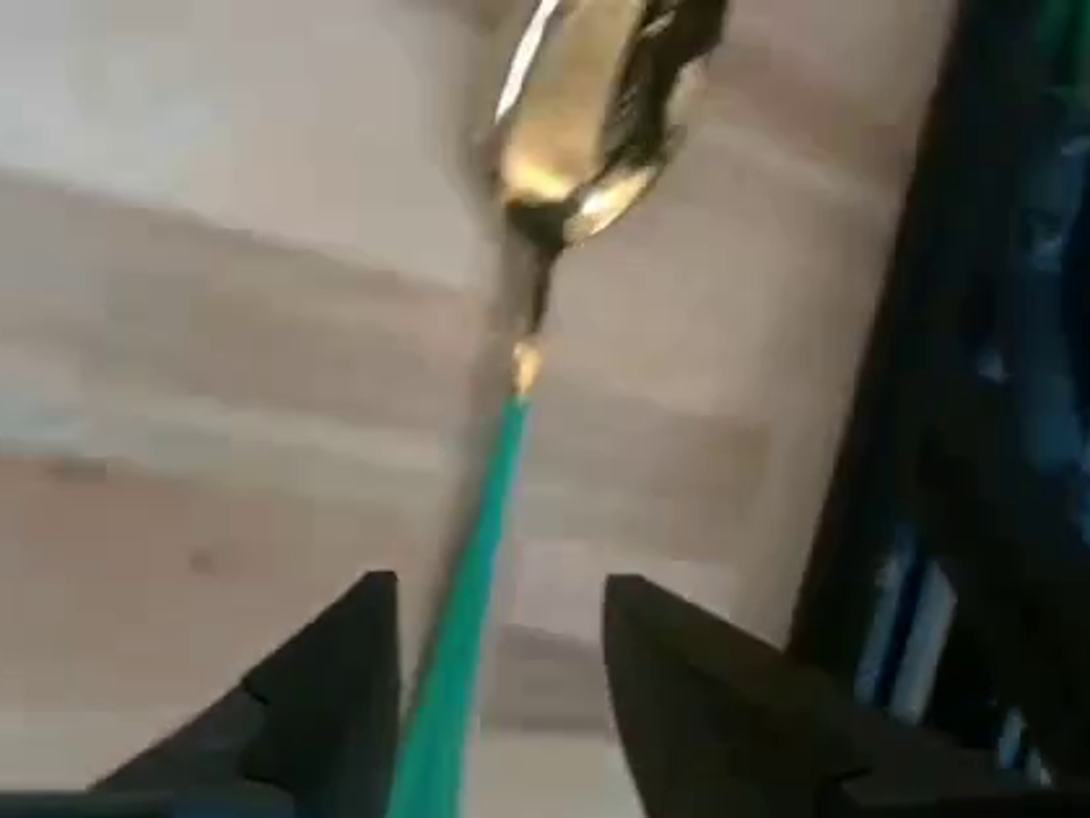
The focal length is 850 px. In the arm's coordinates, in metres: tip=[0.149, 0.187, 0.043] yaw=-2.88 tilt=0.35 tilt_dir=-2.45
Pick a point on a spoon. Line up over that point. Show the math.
Spoon: pixel (603, 68)
Going straight down, the gripper lands at: (386, 498)
Error right in the image: about 0.045 m
Error up in the image: about 0.083 m
Image right, in the arm's axes = (cos(yaw), sin(yaw)) = (cos(-2.88), sin(-2.88)) = (-0.966, -0.259)
Image up, in the arm's axes = (-sin(yaw), cos(yaw)) = (0.259, -0.966)
Move = error right * image right + error up * image up = 0.045 * (-0.966, -0.259) + 0.083 * (0.259, -0.966) = (-0.022, -0.092) m
New position = tip + move = (0.149, 0.187) + (-0.022, -0.092) = (0.127, 0.095) m
Distance to move = sqrt((-0.022)^2 + (-0.092)^2) = 0.095 m
Lined up to begin with (within 0.02 m)? 0.095 >= 0.02, so no
